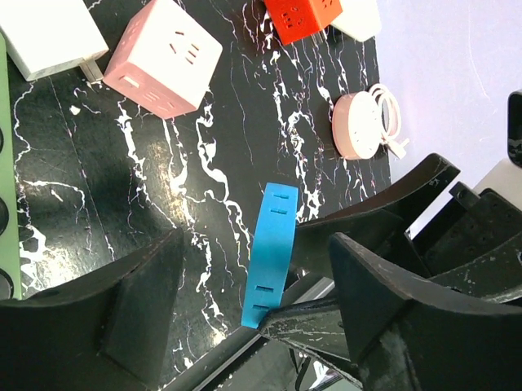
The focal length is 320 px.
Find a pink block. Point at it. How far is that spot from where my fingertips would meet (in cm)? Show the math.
Where the fingertips would meet: pixel (258, 239), depth ≈ 14.9 cm
Pink block: pixel (164, 61), depth ≈ 22.1 cm
Ahead = object depth - fingertip depth = 22.1 - 14.9 = 7.2 cm
Right of the fingertips ≈ -6.6 cm
Down from the fingertips ≈ -11.5 cm
Straight-line distance = sqrt(ahead^2 + right^2 + down^2) = sqrt(7.2^2 + (-6.6)^2 + (-11.5)^2) = 15.1 cm
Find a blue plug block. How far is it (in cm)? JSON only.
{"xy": [271, 256], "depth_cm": 13.1}
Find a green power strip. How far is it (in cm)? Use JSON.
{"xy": [10, 252], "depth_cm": 19.0}
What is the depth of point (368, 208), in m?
0.190
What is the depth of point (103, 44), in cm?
21.9
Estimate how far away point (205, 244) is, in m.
0.322
